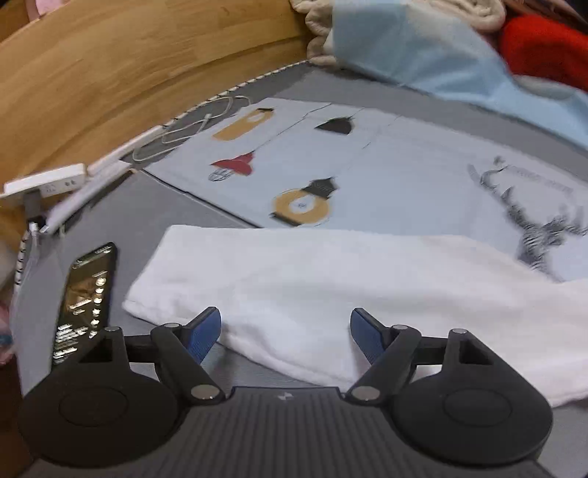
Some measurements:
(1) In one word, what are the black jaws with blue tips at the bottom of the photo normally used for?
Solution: Gripping
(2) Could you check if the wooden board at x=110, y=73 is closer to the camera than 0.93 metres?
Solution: yes
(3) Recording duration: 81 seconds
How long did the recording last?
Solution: The recording lasted 81 seconds.
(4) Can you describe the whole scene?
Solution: A plain white cloth lies on a grey surface in front of a black gripper with blue tips. Behind it is a pale cloth printed with ornaments and a deer, with light blue, red and beige fabrics further back. A dark item with gold markings and a white cable are on the left, near a curved wooden surface.
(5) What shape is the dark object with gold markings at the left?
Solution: It is a flat, elongated rectangle.
